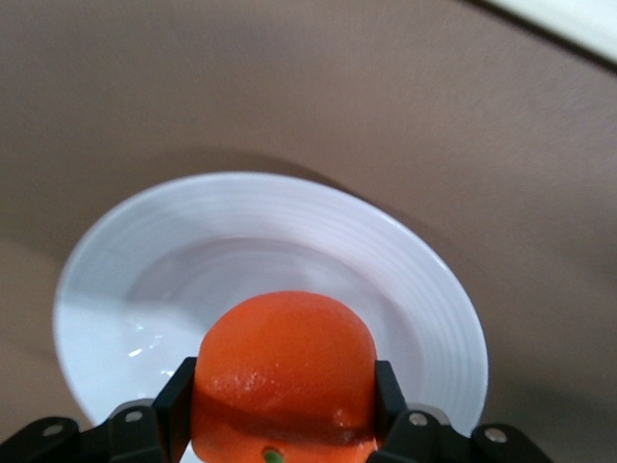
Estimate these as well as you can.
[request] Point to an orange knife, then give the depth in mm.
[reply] There isn't an orange knife in this view.
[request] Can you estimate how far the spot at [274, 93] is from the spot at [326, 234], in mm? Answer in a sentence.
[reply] That's roughly 66 millimeters.
